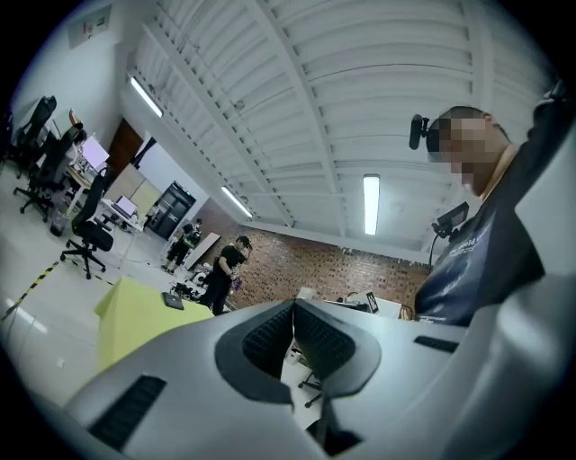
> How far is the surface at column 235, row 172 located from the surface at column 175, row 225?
about 6.73 meters
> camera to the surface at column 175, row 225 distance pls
about 6.66 meters
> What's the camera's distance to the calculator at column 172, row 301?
about 0.57 meters
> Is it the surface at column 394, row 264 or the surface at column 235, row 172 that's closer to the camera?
the surface at column 394, row 264
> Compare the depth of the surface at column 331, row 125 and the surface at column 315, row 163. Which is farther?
the surface at column 315, row 163
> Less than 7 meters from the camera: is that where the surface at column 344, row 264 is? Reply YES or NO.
YES
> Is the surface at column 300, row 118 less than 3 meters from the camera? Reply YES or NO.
YES
